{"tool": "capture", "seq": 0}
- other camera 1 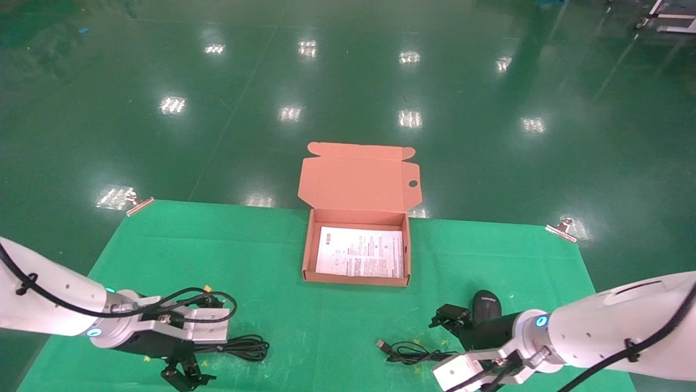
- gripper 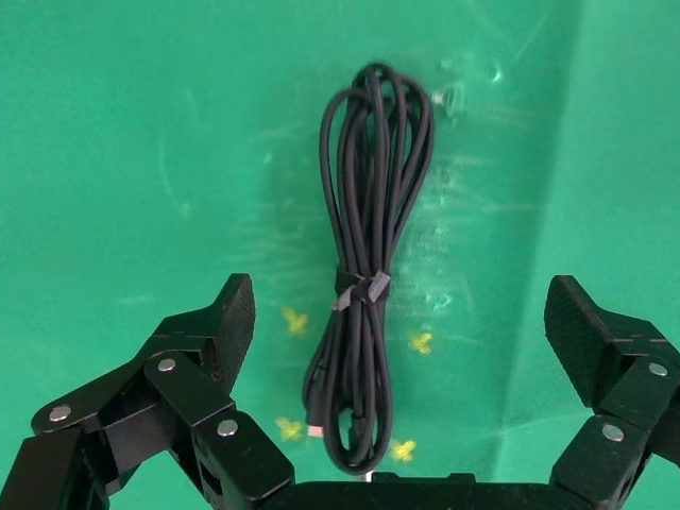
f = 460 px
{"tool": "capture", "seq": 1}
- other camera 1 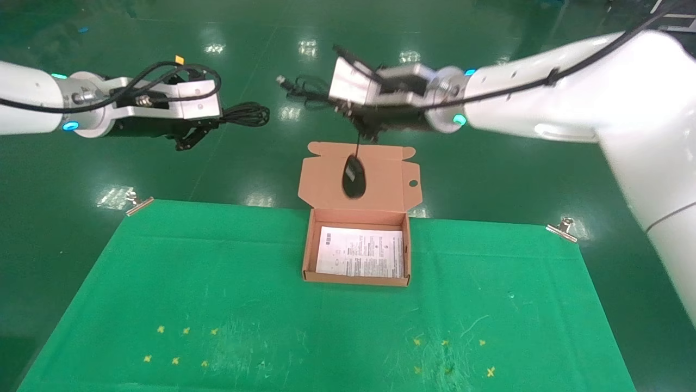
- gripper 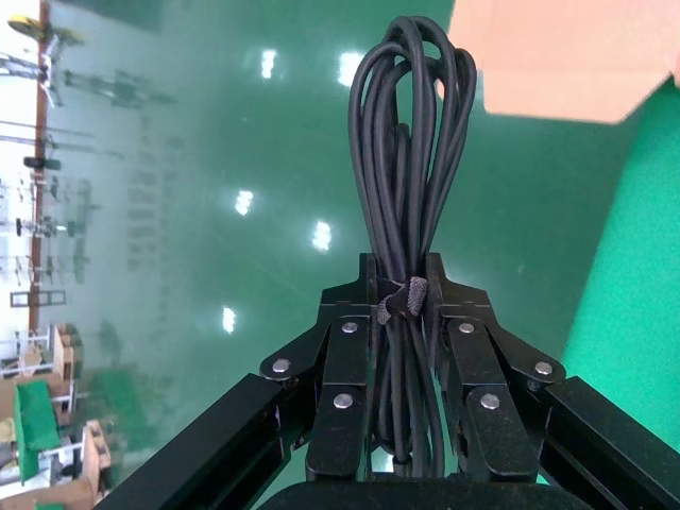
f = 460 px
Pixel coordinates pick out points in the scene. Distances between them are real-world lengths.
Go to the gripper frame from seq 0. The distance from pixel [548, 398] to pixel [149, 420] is 194 millimeters.
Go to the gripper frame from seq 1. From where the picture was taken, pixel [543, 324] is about 468 millimeters away.
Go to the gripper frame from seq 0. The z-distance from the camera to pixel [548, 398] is 225 millimeters.
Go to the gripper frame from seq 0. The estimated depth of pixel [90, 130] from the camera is 235 millimeters.
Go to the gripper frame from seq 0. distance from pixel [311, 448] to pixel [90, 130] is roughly 197 millimeters
